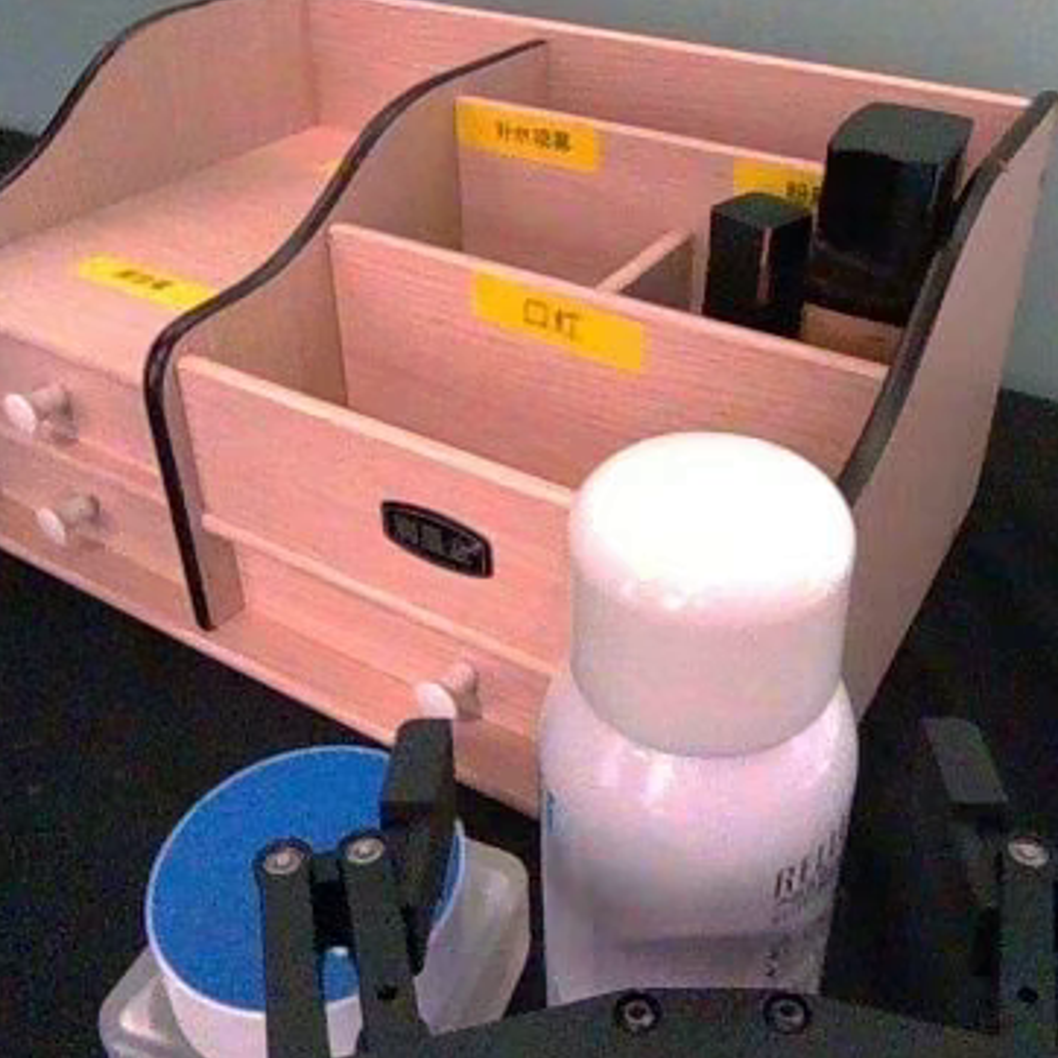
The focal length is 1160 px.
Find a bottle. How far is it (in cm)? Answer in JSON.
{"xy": [694, 740], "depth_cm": 13.7}
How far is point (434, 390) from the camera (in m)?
0.320
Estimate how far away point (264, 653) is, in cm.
31.1
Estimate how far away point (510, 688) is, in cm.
27.7
